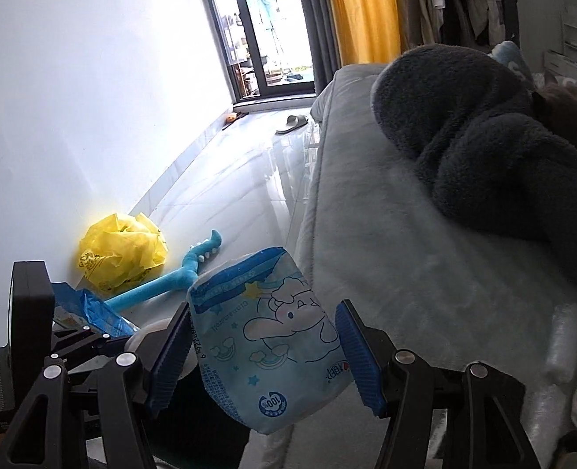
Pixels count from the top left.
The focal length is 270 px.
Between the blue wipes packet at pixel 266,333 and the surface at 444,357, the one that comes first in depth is the blue wipes packet at pixel 266,333.
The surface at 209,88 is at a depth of 1665 millimetres.
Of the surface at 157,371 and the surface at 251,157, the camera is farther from the surface at 251,157.
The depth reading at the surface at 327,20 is 1284 millimetres.
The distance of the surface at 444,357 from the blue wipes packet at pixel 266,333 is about 131 millimetres.
